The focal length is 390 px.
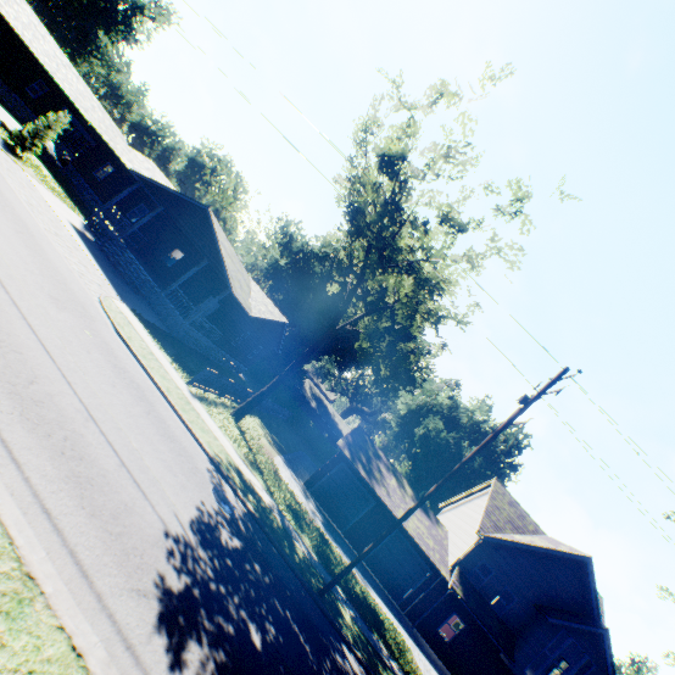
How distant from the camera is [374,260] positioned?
20.8 meters

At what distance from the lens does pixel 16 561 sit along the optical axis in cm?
457

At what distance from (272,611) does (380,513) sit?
17344mm

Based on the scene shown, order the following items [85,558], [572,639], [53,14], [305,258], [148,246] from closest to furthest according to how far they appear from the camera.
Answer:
[85,558]
[572,639]
[148,246]
[305,258]
[53,14]

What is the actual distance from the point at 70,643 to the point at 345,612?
11894 mm

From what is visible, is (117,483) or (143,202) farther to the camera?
(143,202)

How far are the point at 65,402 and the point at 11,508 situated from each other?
3414 millimetres

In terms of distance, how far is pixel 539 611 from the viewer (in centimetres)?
2280

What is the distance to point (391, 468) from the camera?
30059mm

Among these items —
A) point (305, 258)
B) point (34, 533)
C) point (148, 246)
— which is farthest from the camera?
point (305, 258)

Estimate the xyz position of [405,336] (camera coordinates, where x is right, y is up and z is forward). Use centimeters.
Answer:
(902, -3, 5202)

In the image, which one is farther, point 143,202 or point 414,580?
point 143,202

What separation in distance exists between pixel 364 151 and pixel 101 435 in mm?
20631

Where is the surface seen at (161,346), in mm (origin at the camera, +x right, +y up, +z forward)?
(-8528, -483, 18889)

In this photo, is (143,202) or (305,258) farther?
(305,258)

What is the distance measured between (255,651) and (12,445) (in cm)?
593

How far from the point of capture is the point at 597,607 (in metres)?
23.2

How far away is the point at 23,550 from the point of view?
4750 mm

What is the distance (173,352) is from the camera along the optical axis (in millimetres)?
20655

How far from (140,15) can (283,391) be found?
253ft

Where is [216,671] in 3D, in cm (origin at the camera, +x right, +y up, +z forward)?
(-200, -553, 619)

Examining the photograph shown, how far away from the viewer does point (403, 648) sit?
57.4 ft

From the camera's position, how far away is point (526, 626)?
2343 centimetres
